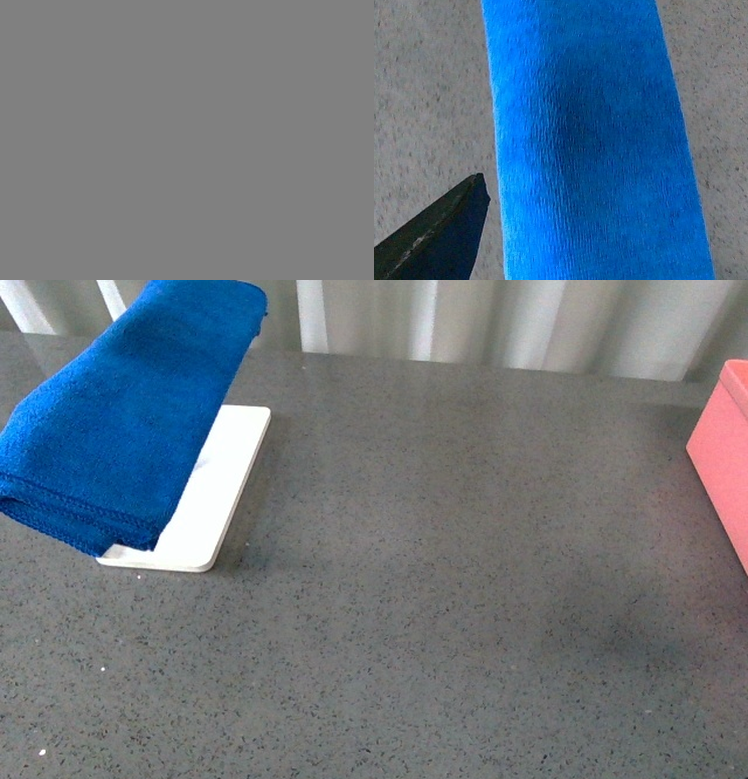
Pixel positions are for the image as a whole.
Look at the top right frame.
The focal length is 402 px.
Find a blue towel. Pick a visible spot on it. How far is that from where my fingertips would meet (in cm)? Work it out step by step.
Where the fingertips would meet: pixel (644, 191), depth ≈ 10.2 cm
Blue towel: pixel (580, 112), depth ≈ 19.7 cm
Ahead = object depth − fingertip depth = 19.7 − 10.2 = 9.5 cm
Right of the fingertips ≈ -2.3 cm
Down from the fingertips ≈ -1.9 cm
Distance = √(ahead² + right² + down²) = √(9.5² + (-2.3)² + (-1.9)²) = 10.0 cm
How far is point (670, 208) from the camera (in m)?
0.210
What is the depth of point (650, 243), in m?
0.197
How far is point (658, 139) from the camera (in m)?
0.218
